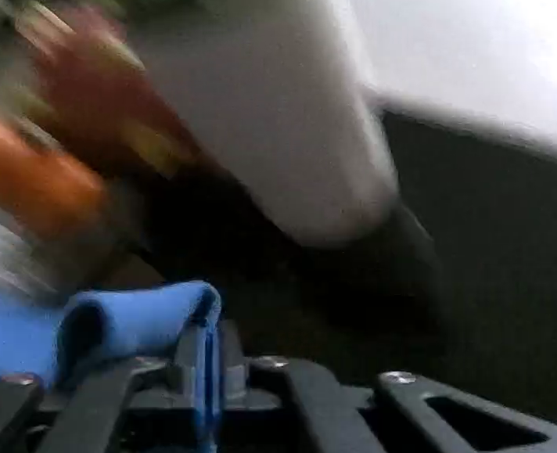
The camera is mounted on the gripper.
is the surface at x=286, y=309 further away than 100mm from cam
yes

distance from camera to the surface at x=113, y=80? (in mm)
257mm

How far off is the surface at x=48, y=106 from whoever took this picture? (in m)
0.267m

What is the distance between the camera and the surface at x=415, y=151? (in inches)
10.6in

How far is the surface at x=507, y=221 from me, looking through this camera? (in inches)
8.9in

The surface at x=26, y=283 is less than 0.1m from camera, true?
no

